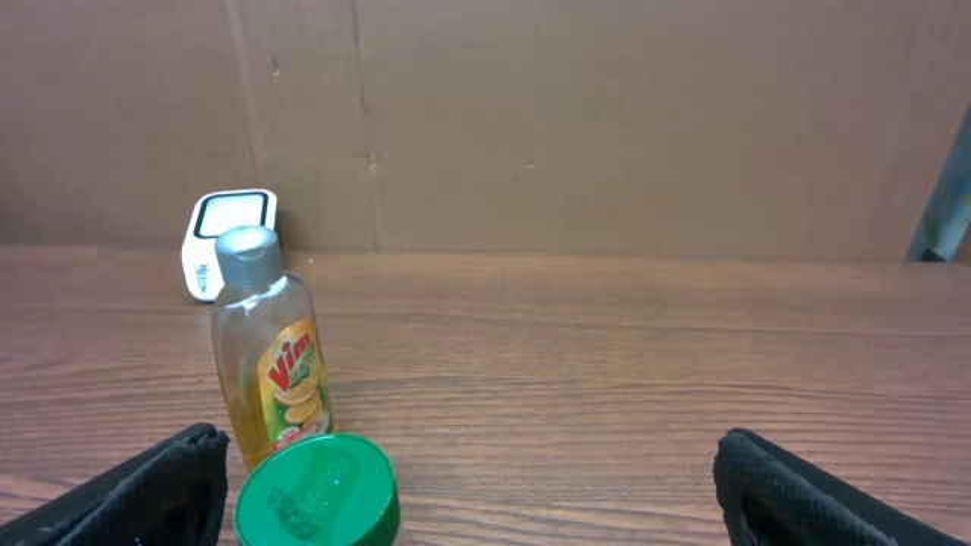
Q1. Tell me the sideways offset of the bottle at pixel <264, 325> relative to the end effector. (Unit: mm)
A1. 116 mm left

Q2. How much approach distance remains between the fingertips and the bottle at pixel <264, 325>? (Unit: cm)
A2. ~15.4 cm

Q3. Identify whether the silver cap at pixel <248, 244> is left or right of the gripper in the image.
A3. left

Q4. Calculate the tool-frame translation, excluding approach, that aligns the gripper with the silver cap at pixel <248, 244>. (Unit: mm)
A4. 121 mm left, 21 mm down

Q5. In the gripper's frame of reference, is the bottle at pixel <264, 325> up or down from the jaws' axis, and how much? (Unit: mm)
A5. 64 mm down

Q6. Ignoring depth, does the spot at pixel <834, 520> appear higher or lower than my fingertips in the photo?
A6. lower

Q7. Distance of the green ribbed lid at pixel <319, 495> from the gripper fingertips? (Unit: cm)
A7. ~14.4 cm

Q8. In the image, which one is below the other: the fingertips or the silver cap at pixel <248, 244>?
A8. the fingertips

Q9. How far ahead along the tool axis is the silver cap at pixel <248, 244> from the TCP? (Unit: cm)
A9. ~16.2 cm

